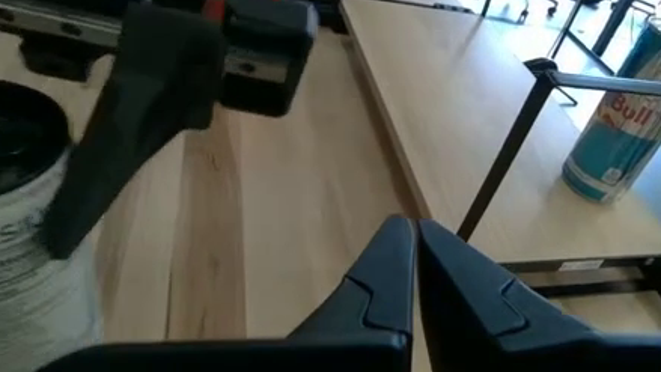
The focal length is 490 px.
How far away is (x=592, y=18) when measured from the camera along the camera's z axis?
10.763 ft

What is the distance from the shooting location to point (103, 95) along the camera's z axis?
0.502ft

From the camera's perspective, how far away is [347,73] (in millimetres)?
533

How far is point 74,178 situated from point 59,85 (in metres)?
0.33

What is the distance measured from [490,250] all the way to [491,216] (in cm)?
3.3

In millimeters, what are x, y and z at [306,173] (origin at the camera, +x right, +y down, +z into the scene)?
(-18, -10, 398)

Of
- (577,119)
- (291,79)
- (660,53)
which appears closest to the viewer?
(291,79)

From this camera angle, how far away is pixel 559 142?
1.386 feet

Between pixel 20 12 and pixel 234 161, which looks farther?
pixel 234 161

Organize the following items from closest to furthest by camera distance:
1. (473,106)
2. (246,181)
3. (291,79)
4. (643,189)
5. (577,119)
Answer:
1. (291,79)
2. (246,181)
3. (473,106)
4. (577,119)
5. (643,189)

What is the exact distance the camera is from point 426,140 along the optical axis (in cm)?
38.8

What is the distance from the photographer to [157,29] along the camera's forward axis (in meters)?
0.16

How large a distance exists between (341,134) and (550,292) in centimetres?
21.8

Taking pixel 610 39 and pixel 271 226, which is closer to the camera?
pixel 271 226

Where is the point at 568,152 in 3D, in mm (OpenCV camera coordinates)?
(211, -29, 412)

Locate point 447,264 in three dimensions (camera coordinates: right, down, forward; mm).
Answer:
(19, 13, 79)

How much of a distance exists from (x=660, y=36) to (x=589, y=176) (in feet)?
0.37

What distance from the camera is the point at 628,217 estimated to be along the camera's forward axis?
358 millimetres

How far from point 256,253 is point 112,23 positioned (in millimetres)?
188

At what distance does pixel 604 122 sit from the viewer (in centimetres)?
33.7

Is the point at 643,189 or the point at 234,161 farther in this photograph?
the point at 643,189

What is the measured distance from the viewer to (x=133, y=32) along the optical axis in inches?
6.10

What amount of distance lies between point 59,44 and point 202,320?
0.552 ft
